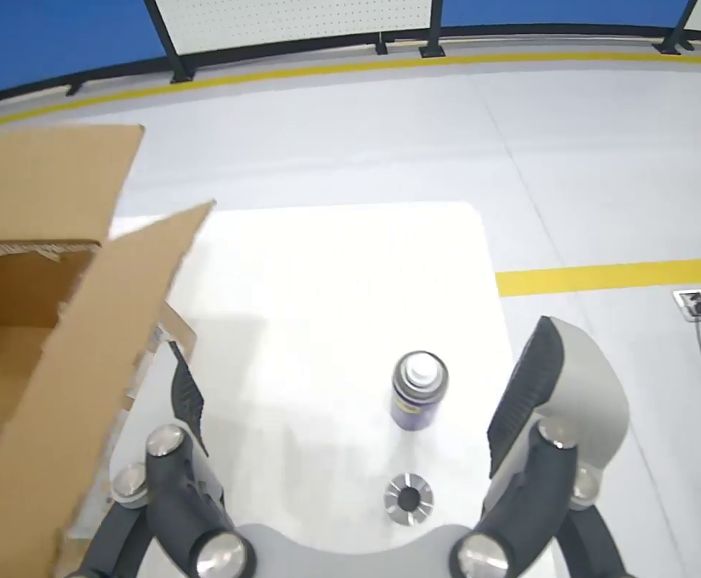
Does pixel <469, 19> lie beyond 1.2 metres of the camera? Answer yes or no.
Yes
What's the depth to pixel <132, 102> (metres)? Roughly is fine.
Approximately 1.9 metres
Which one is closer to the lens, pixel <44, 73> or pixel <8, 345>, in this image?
Pixel <8, 345>
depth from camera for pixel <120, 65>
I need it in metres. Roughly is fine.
Approximately 2.0 metres
